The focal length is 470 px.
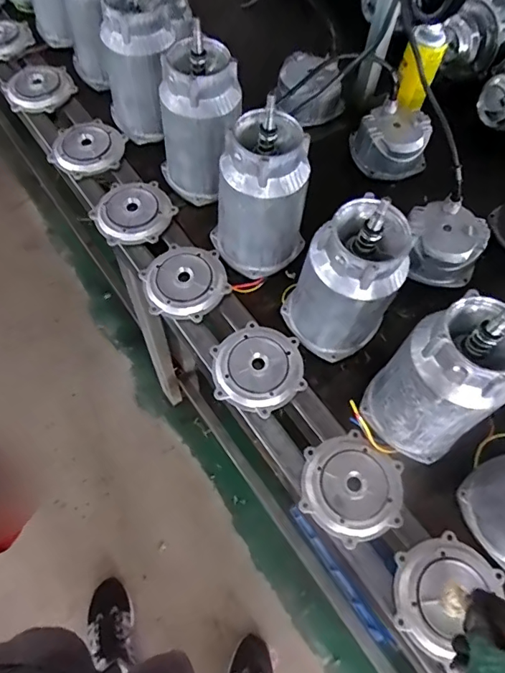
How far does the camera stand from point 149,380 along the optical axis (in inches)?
59.71

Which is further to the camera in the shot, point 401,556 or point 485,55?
point 485,55

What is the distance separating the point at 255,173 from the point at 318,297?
174 millimetres

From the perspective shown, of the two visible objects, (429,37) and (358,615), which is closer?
(429,37)

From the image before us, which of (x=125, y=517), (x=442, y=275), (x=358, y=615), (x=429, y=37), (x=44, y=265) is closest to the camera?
(x=442, y=275)

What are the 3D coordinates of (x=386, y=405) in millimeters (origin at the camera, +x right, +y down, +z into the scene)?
(170, 87, 595)

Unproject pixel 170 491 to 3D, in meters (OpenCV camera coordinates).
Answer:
(-0.240, 0.453, 1.374)

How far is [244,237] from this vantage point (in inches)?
26.49

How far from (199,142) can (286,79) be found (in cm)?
30.8

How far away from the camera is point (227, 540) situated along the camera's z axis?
133.4 centimetres

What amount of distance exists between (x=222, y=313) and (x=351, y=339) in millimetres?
206

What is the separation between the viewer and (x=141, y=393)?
59.25 inches

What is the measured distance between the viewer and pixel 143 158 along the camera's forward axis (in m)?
0.876

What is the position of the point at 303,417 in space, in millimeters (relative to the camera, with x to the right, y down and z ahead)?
(70, 112, 648)

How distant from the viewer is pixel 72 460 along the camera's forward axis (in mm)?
1392

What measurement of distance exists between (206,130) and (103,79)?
0.372 metres

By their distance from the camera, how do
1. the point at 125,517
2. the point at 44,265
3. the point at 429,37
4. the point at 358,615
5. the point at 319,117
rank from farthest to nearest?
the point at 44,265
the point at 125,517
the point at 358,615
the point at 319,117
the point at 429,37

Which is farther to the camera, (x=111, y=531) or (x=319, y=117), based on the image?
(x=111, y=531)

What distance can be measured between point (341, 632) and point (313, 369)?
912 millimetres

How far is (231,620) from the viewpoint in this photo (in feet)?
4.038

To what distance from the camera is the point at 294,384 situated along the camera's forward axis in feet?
2.154

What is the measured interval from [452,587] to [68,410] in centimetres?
122.0

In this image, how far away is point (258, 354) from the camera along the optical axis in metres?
0.660
